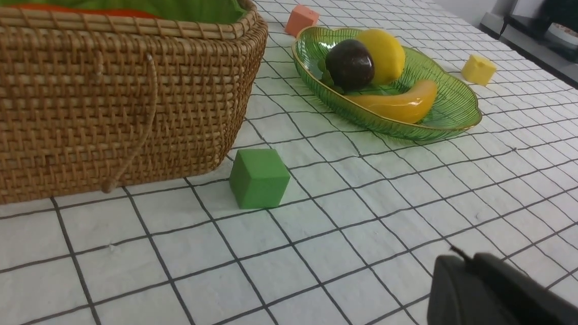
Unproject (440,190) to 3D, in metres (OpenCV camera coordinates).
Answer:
(0.163, 0.031, 0.496)

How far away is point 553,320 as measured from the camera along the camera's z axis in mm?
86

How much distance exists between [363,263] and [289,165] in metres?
0.13

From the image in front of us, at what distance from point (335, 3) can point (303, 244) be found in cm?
66.9

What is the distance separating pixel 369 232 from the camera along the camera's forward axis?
0.40 m

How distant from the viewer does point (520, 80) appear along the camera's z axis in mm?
900

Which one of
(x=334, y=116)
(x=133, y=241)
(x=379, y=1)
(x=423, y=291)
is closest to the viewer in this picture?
(x=133, y=241)

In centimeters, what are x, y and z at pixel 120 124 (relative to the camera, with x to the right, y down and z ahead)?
(-11.2, -2.6, 30.7)

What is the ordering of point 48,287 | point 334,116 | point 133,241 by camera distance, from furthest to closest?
1. point 334,116
2. point 133,241
3. point 48,287

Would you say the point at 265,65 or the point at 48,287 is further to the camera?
the point at 265,65

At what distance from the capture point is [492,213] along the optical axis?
1.613 feet

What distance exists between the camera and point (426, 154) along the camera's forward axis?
55.1 cm

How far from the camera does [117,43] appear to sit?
0.902 feet

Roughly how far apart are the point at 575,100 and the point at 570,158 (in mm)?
315

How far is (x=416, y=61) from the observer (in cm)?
65.7

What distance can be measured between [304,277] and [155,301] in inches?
4.23

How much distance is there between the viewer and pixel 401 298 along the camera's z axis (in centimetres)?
34.8

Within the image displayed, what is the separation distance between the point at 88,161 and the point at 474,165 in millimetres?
444

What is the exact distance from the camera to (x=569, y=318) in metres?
0.09

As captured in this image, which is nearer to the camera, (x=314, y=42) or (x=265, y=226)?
(x=265, y=226)

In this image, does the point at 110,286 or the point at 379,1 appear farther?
the point at 379,1

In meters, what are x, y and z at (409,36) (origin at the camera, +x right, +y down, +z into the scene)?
(0.229, -0.241, 0.886)
